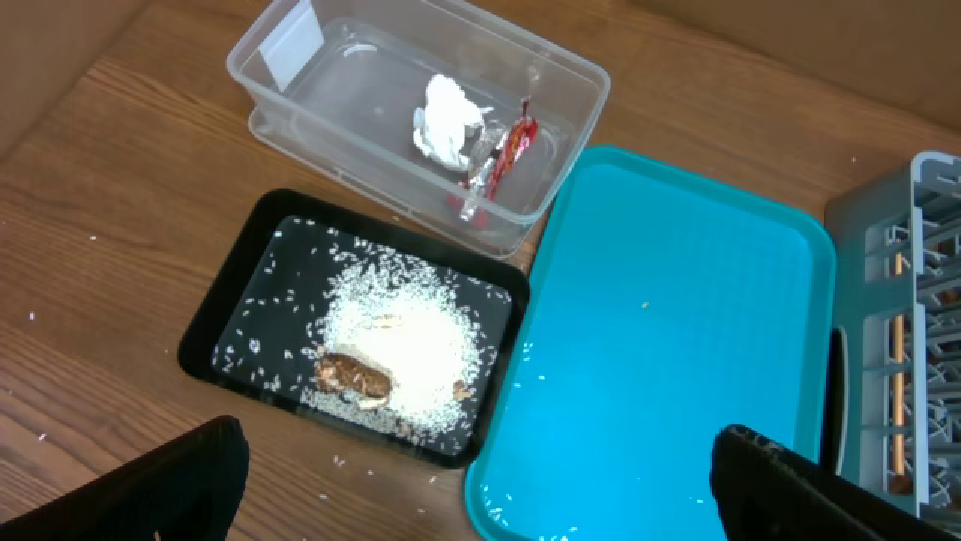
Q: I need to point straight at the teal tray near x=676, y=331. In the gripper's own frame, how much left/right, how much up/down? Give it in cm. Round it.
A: Go 19 centimetres to the right and 19 centimetres down.
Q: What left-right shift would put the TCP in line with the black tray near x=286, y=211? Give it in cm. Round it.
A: Something like 19 centimetres to the left.
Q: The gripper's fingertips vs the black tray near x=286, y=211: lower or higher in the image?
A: The gripper's fingertips are lower in the image.
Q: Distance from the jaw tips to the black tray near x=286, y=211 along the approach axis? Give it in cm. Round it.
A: 39 centimetres ahead.
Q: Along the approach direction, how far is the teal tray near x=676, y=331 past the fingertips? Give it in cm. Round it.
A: It's 34 centimetres.
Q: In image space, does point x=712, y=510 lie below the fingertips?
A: Yes.
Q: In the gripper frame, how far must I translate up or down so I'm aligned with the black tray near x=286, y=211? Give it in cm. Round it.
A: Move 9 centimetres down.
